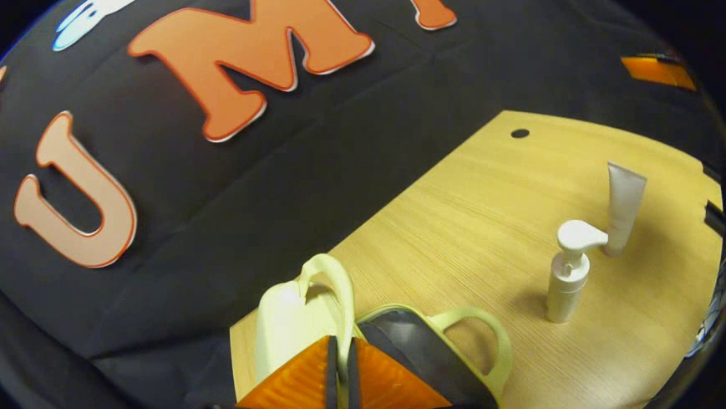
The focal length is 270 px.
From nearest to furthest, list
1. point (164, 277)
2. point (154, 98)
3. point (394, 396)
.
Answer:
point (394, 396), point (154, 98), point (164, 277)

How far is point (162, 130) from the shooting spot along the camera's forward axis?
35.0cm

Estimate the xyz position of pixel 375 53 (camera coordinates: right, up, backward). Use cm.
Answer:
(3.2, 34.3, -45.4)

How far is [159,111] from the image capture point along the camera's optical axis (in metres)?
0.33

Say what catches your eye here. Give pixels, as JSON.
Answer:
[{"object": "tube", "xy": [622, 206]}, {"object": "pump bottle", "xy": [569, 276]}, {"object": "suitcase", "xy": [419, 351]}, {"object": "table", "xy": [475, 201]}]

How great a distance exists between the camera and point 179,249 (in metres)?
0.44

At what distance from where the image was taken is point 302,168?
511mm

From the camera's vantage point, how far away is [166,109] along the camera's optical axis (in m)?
0.34

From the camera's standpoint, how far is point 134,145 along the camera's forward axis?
33.1 centimetres

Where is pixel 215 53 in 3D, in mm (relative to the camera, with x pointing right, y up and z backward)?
(-238, 304, -335)

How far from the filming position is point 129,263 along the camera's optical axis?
1.281ft

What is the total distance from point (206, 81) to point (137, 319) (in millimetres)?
613

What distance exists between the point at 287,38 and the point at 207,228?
17.23 inches

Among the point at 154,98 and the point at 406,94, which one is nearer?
the point at 154,98

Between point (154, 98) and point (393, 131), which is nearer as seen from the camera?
point (154, 98)

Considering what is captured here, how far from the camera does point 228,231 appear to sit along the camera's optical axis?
478 mm

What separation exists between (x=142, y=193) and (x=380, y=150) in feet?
1.63

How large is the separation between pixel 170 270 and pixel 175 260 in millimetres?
32
